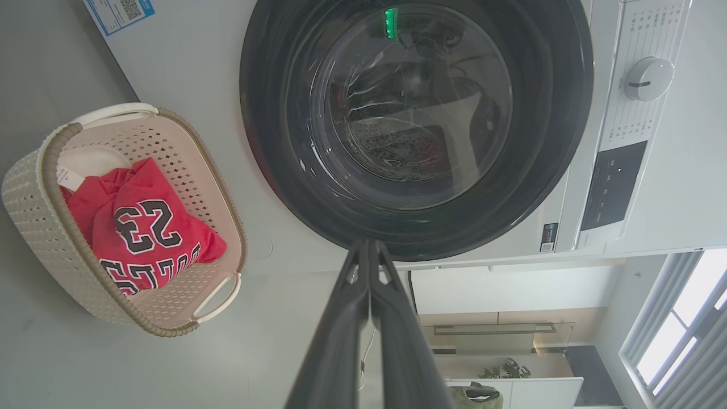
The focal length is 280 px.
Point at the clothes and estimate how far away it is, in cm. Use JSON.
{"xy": [147, 233], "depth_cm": 36.5}
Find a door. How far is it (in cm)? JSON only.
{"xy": [418, 125], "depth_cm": 45.7}
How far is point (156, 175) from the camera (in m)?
0.40
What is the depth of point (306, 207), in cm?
45.5
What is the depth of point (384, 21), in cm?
36.9
